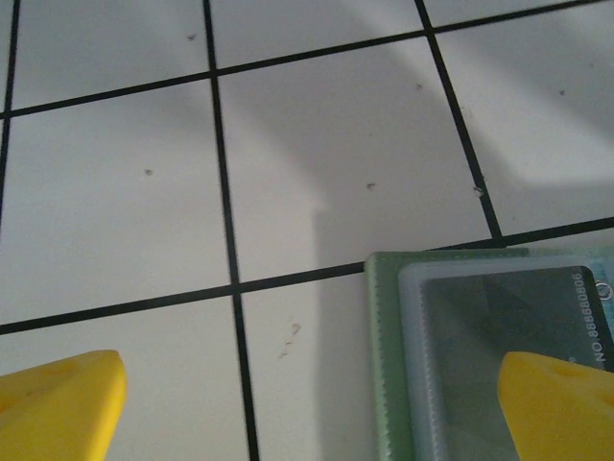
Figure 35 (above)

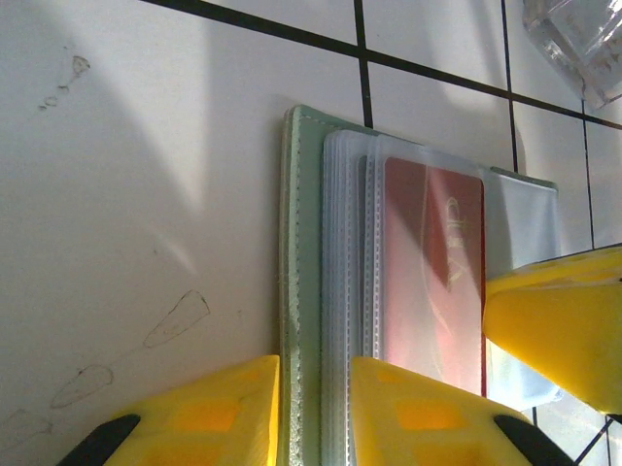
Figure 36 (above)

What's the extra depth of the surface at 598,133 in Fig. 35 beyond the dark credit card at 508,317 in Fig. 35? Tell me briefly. 1.1 in.
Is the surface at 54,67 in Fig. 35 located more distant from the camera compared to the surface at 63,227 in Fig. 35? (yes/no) yes
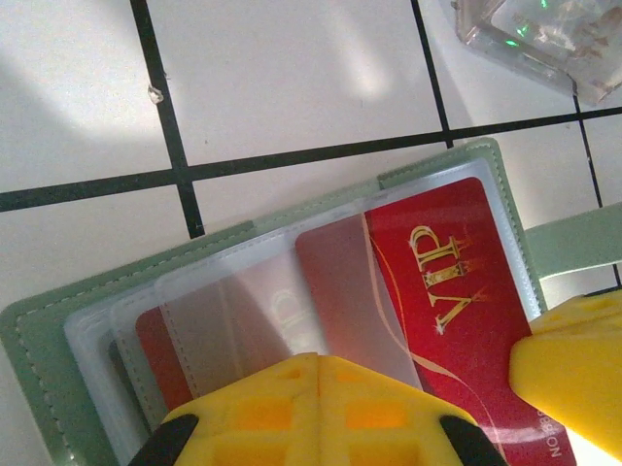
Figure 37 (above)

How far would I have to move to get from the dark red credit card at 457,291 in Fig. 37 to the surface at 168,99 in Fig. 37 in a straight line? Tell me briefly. Approximately 3.6 in.
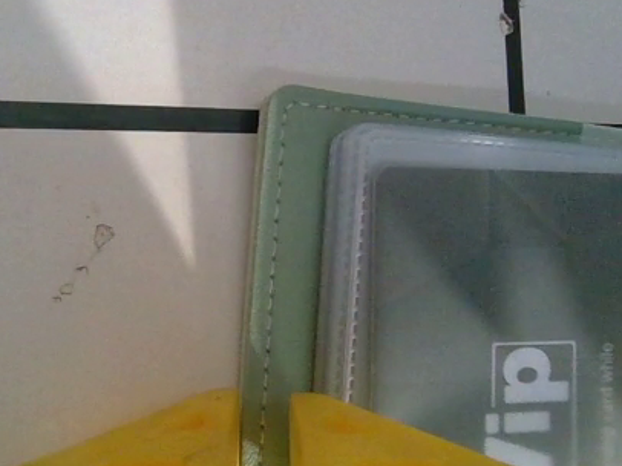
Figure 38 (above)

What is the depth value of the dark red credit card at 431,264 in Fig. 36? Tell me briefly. Looks like 4.4 in.
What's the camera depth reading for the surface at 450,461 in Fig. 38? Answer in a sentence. The camera is 2.9 in from the surface at 450,461 in Fig. 38.
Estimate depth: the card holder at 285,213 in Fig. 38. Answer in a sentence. The camera is 3.8 in from the card holder at 285,213 in Fig. 38.
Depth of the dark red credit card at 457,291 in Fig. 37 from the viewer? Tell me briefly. About 4.0 in.
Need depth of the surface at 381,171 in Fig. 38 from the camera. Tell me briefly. Looks like 3.9 in.
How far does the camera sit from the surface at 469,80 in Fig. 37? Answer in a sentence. It's about 6.1 in away.
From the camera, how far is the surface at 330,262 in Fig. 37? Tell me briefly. Estimated at 3.9 in.
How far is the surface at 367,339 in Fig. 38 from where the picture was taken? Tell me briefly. 3.8 in, roughly.
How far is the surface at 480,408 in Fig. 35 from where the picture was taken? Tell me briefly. Approximately 4.6 in.
